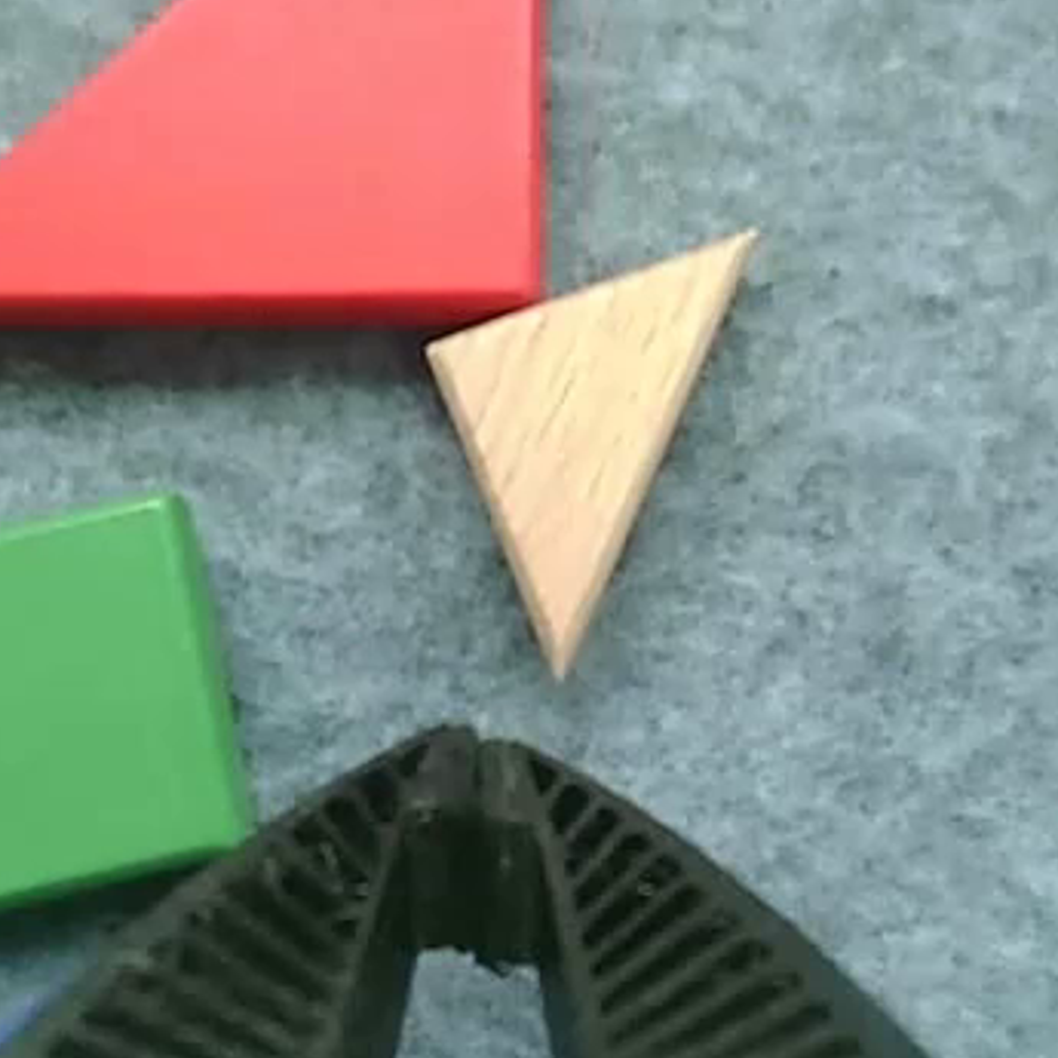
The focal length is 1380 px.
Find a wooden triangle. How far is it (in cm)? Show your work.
Location: (571, 387)
Opposite edges: (428, 356), (662, 457)
Size in pixels = √((662 − 428)² + (457 − 356)²) = 255 px
Actual size ≈ 2.4 cm
Depth = focal length × actual size ÷ size in pixels = 1380 × 2.4 ÷ 255 = 13.0 cm
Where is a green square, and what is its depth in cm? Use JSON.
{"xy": [26, 679], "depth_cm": 12.8}
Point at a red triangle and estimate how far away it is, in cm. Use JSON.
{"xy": [311, 148], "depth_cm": 13.6}
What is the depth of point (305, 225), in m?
0.135
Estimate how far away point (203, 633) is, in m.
0.130
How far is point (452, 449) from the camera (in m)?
0.141
